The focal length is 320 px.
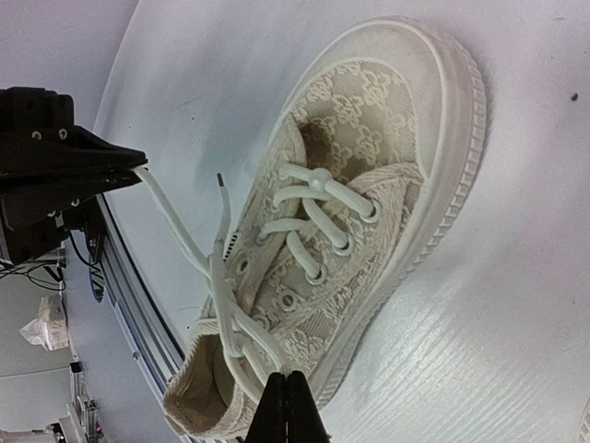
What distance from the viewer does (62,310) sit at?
0.70 m

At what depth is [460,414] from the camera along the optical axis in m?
0.13

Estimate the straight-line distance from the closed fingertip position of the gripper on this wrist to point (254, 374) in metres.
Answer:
0.04

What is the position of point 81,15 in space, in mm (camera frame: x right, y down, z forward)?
(-374, -374, 404)

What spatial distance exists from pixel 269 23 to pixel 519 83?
0.615 ft

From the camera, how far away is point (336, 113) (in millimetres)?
135

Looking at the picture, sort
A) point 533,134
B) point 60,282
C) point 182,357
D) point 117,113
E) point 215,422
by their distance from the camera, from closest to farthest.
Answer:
1. point 533,134
2. point 215,422
3. point 182,357
4. point 117,113
5. point 60,282

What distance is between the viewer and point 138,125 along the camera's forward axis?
37.3 cm

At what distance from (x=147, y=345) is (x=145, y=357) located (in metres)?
0.02

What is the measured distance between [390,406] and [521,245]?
11.2cm

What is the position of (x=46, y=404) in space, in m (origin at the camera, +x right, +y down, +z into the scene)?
(-1.251, 0.941, 1.119)

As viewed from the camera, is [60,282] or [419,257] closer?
[419,257]

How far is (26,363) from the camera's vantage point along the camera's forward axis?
3.697 ft

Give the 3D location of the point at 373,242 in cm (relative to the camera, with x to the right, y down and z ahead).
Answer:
(3.1, 0.7, 11.3)

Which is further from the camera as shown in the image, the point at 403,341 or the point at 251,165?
the point at 251,165

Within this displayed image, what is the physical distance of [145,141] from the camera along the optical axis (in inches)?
14.04

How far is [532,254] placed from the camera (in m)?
0.11

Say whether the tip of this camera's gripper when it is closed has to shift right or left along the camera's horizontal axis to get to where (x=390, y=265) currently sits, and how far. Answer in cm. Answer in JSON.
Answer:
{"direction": "right", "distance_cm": 3.6}

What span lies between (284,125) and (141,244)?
28.7cm

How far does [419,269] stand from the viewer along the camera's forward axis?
0.15 meters

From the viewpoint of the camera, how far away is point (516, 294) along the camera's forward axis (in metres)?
0.12

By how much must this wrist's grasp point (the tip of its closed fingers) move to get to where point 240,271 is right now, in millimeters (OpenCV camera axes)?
(-23, -30, 40)

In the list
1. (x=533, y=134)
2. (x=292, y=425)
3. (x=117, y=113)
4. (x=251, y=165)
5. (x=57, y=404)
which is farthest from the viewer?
(x=57, y=404)

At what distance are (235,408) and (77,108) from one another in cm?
62.8

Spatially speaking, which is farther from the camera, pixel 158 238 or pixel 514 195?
pixel 158 238

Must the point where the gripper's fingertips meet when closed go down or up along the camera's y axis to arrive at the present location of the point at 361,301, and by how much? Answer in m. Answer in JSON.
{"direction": "up", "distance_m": 0.020}

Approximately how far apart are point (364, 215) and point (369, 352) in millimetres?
93
